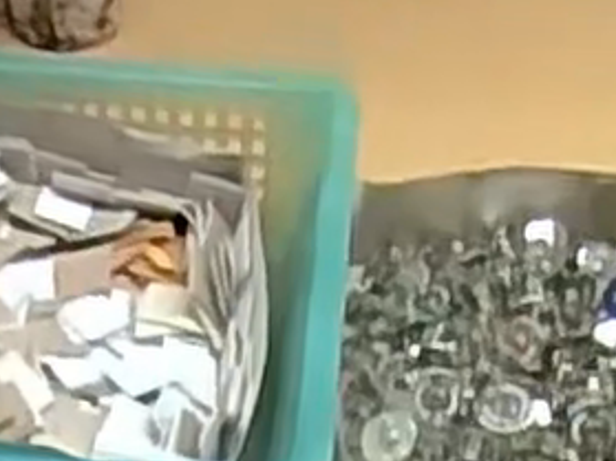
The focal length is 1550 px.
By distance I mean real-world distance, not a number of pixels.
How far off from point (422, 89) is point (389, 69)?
0.67 inches

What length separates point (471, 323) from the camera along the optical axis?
499 millimetres

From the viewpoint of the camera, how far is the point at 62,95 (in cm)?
52.0

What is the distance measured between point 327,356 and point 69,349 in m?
0.09

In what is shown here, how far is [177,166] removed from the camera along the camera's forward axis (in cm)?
52.3

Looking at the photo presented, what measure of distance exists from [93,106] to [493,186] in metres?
0.14

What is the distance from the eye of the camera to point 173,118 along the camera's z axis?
0.53m

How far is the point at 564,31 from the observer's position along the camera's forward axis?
2.222 ft

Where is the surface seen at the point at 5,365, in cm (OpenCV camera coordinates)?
(-8.9, 4.0, 45.3)

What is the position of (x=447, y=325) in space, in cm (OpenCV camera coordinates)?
(4.5, 3.1, 49.8)

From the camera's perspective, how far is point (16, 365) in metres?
0.46

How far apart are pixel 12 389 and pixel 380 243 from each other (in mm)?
149

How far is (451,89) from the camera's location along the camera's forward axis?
0.69m

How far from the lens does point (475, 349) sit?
0.49 meters

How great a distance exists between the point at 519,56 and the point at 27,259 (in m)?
0.27

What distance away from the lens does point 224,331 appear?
19.30 inches

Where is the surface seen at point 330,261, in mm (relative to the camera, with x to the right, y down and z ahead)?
(7, 9, 464)
